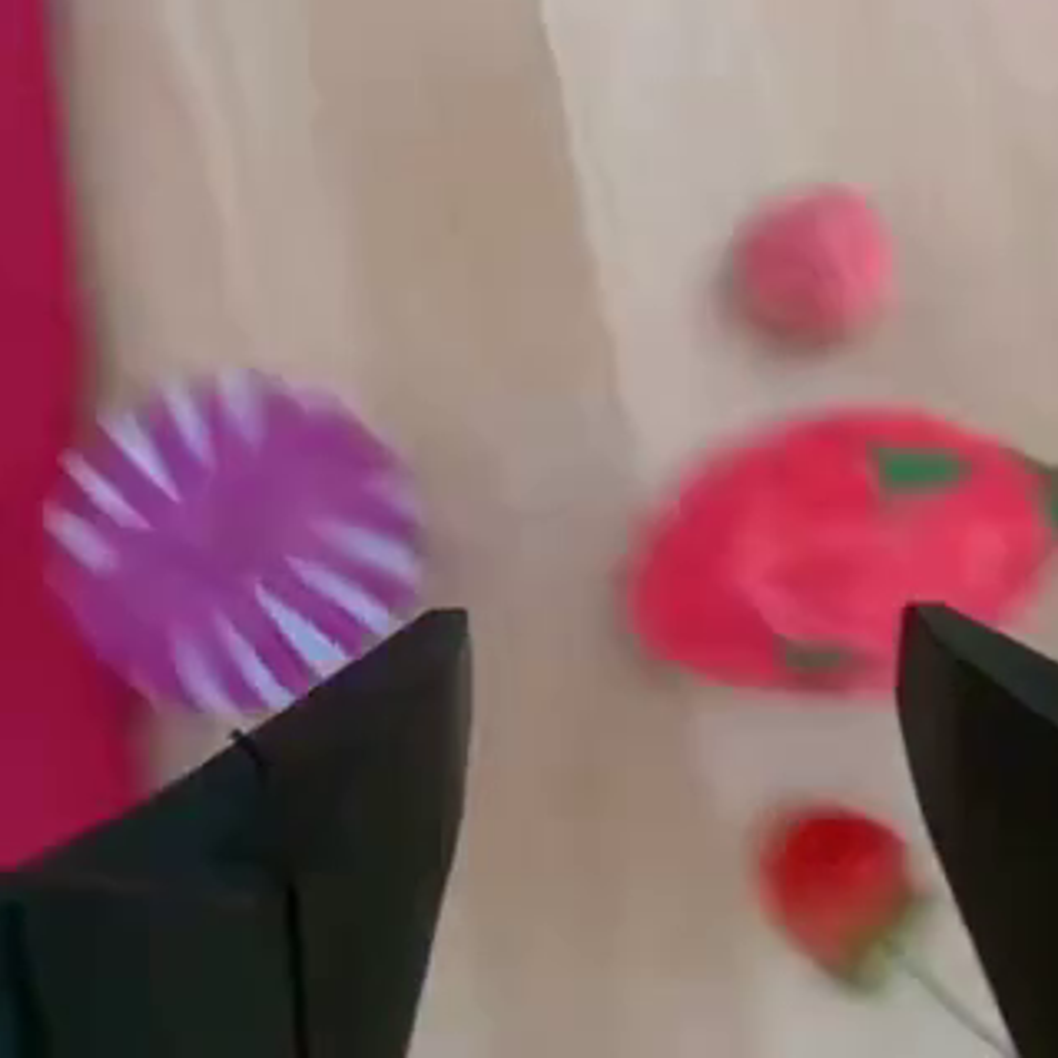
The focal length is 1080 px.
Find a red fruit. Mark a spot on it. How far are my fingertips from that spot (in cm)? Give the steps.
Where the fingertips would meet: at (682, 651), depth ≈ 10.9 cm
Red fruit: at (844, 893), depth ≈ 17.8 cm
Ahead = object depth - fingertip depth = 17.8 - 10.9 = 6.9 cm
Right of the fingertips ≈ 3.4 cm
Down from the fingertips ≈ 5.2 cm
Distance = √(ahead² + right² + down²) = √(6.9² + 3.4² + 5.2²) = 9.3 cm
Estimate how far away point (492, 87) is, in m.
0.218
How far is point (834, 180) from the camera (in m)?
0.219
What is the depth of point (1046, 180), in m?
0.223
